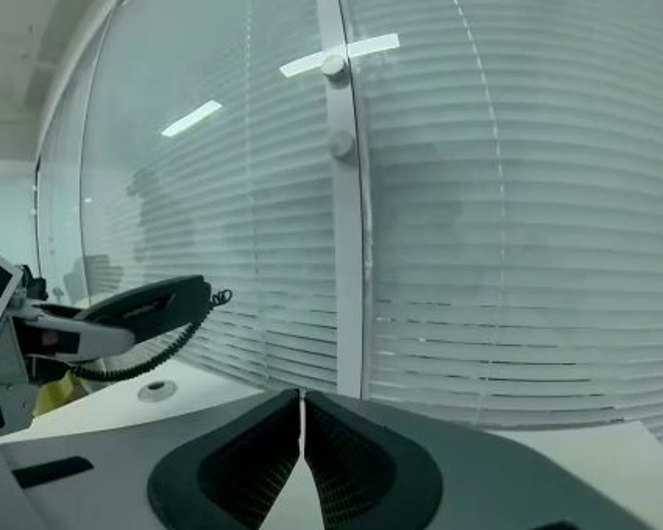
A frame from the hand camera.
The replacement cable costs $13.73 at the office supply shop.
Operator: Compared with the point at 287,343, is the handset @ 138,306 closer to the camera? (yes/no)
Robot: yes
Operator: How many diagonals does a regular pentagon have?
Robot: A regular pentagon has five diagonals.
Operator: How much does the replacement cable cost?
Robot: The replacement cable costs $13.73.
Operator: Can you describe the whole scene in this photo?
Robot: A white work surface sits against a glass partition with pale blinds behind it, and ceiling lights reflect in the glass. On the left is a device with a dark handset and a coiled cord. Two dark gripper fingers with textured inner faces reach in from the bottom.
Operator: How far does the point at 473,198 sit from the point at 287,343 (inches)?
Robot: 12.3
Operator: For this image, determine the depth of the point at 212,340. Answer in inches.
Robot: 16.1
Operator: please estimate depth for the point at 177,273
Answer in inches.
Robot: 16.7
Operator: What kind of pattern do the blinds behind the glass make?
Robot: They make a pattern of horizontal stripes.
